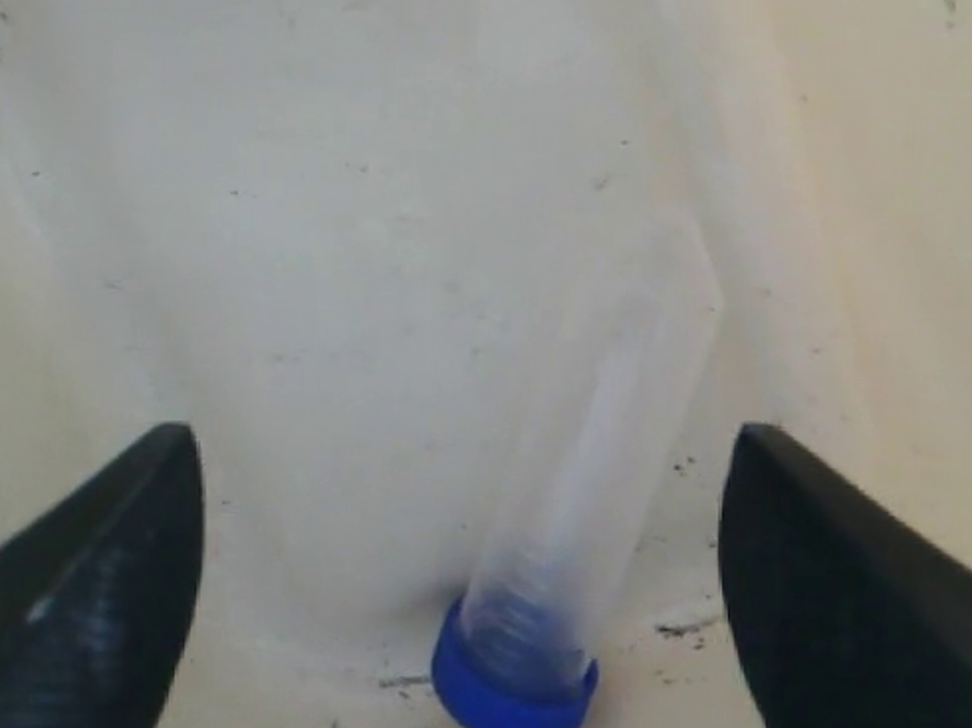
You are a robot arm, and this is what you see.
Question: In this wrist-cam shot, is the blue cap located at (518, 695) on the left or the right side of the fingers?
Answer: right

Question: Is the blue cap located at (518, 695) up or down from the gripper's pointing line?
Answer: down

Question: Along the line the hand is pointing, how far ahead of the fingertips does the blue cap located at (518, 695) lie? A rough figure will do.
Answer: 2 in

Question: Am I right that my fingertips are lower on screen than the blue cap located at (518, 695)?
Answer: no

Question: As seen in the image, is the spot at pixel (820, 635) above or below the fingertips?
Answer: below

